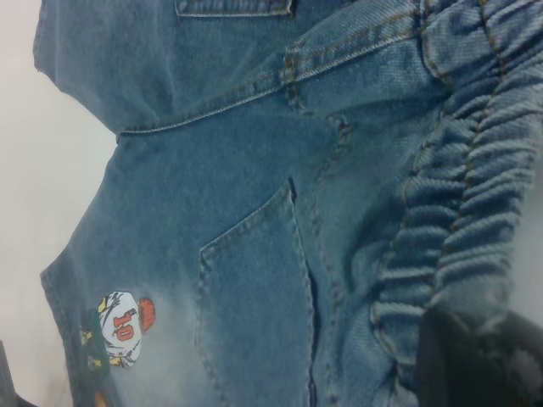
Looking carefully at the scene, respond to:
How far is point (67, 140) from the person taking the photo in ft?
1.808

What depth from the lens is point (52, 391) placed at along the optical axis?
601 millimetres

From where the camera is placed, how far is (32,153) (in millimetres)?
602

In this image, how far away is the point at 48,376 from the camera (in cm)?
60.6

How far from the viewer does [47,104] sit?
574 millimetres

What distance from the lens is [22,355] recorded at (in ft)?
2.156

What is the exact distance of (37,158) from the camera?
59.4 cm

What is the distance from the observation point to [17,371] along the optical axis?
0.672 m

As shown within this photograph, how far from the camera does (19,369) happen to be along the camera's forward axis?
665 mm
